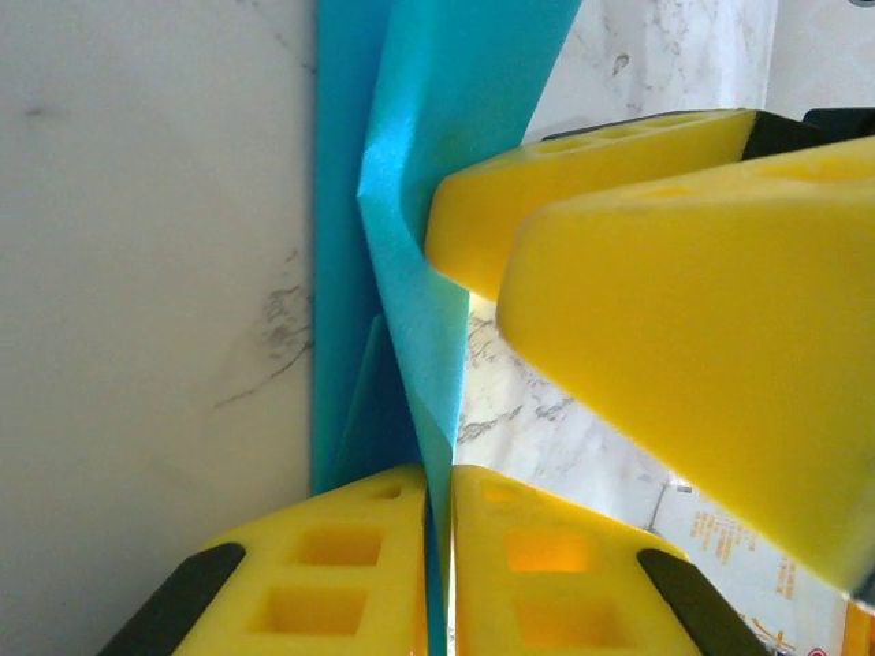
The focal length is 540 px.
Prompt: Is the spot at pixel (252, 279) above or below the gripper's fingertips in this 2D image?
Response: Above.

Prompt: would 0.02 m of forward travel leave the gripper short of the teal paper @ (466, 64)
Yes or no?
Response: Yes.

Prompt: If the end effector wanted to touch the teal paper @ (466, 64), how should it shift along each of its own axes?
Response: 0.004 m to the right; 0.067 m up; 0.032 m forward.

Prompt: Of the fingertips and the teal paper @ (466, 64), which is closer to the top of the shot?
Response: The teal paper @ (466, 64).

